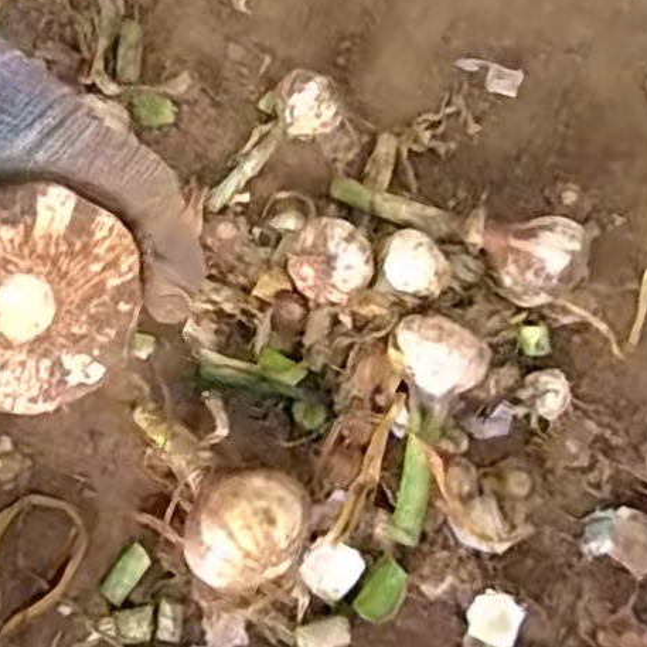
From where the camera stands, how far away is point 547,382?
0.495 metres

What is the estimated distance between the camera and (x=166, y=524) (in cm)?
46.4

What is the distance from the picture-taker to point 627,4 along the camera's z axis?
1.893ft

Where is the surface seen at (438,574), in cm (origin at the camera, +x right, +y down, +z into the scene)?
(5.8, 13.1, 46.9)

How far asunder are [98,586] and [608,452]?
0.292m

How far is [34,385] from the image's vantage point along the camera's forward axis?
217 mm

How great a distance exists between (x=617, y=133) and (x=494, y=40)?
9.7 centimetres

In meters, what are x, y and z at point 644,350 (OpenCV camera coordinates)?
(0.183, 0.014, 0.523)

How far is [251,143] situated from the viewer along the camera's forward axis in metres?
0.499

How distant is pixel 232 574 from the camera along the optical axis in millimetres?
410

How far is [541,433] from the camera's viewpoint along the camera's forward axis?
49.8cm

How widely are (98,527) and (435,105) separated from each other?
0.325m

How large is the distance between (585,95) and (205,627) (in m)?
0.393

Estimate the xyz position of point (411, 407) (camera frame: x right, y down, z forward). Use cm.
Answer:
(4.4, 4.3, 46.5)

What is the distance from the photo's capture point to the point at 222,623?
452mm

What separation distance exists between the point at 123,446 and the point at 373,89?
272mm

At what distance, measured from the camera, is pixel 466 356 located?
0.458 meters
